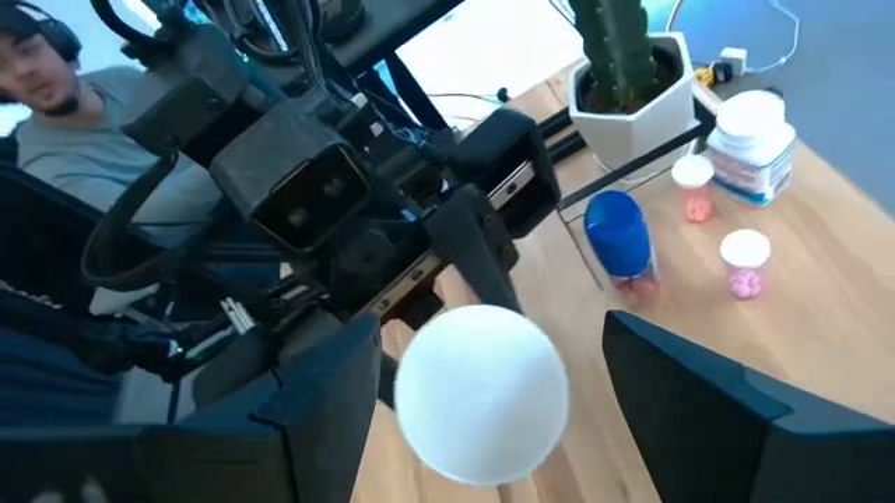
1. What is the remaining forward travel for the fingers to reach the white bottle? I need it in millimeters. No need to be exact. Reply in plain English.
225 mm in the pointing direction.
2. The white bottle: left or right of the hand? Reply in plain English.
From what I can see, right.
